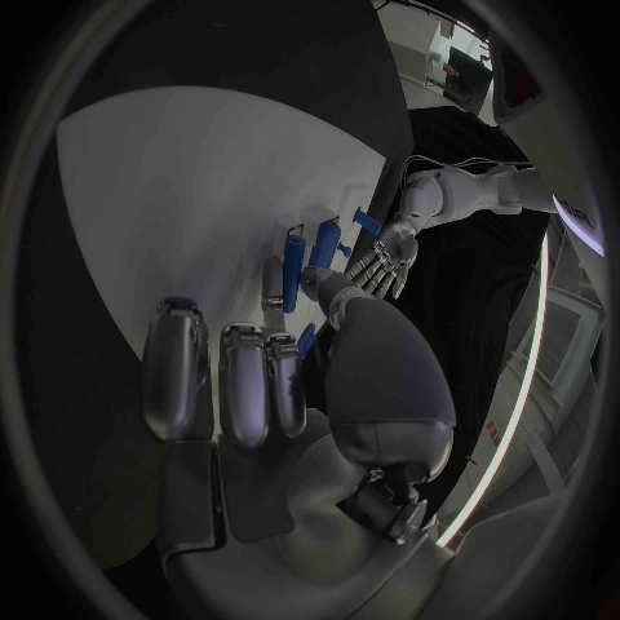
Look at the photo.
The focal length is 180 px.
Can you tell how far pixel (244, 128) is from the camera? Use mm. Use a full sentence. The distance between the camera and pixel (244, 128) comes out to 74 mm.
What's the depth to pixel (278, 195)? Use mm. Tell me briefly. In camera coordinates, pixel (278, 195) has a depth of 124 mm.
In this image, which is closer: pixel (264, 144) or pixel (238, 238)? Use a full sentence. Of pixel (264, 144) and pixel (238, 238), the camera is closer to pixel (264, 144).
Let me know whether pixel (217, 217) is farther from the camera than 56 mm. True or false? true
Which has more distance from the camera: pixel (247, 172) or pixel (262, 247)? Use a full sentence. Comparing pixel (247, 172) and pixel (262, 247), the more distant object is pixel (262, 247).
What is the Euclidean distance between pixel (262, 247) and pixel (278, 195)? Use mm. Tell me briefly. Pixel (262, 247) and pixel (278, 195) are 37 mm apart.
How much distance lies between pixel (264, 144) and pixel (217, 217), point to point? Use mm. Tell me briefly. The 3D distance between pixel (264, 144) and pixel (217, 217) comes to 47 mm.
